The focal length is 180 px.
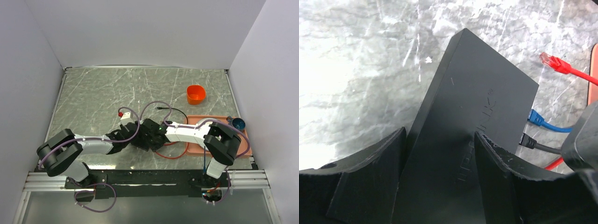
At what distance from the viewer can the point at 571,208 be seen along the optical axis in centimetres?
3.8

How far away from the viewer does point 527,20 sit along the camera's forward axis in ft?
0.692

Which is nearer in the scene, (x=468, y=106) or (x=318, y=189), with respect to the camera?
(x=318, y=189)

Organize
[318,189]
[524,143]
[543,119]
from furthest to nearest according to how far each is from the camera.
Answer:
[543,119] → [524,143] → [318,189]

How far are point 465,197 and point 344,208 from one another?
0.364 ft

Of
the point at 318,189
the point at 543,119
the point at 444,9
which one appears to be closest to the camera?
the point at 318,189

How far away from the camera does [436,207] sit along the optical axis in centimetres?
14.2

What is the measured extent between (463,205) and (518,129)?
86mm

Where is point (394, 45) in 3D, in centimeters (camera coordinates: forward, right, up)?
(14.8, -4.3, 5.5)

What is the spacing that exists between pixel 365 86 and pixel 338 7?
0.192 ft

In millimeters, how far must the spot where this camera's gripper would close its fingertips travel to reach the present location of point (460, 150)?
21

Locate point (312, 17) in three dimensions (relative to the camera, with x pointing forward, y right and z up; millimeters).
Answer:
(123, -92, 66)

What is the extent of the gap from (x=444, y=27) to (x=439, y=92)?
68mm

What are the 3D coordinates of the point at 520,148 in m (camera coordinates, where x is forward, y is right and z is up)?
(0.215, 0.086, -0.043)

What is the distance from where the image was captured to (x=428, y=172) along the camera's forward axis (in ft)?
0.452

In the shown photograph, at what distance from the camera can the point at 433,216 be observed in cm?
14.1

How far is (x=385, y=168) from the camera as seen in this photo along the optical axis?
10.0cm

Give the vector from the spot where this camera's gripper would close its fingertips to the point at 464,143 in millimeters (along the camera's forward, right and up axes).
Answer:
(2, 20, -7)

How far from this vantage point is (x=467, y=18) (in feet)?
0.577

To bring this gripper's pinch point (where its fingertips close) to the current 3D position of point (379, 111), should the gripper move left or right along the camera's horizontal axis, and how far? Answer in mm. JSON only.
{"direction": "left", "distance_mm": 48}

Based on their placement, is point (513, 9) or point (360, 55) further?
point (513, 9)

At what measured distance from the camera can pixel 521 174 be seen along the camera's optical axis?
0.215 feet

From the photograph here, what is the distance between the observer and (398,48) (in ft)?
0.490

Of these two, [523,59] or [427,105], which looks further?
[523,59]

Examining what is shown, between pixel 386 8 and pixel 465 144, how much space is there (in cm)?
12.7

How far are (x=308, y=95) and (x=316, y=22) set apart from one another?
50mm

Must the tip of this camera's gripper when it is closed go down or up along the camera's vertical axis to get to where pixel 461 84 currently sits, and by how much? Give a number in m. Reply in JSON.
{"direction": "up", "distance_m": 0.041}
